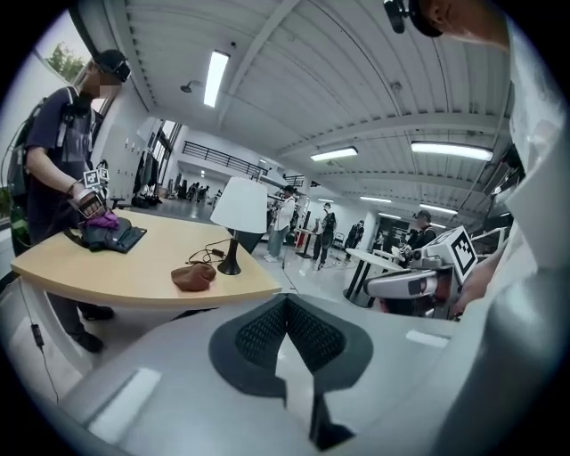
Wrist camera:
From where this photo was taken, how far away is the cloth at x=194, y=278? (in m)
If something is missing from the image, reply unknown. 0.34
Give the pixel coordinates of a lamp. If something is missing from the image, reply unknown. x=238, y=207
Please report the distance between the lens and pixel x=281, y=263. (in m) 2.91
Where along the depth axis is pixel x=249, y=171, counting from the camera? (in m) 5.74
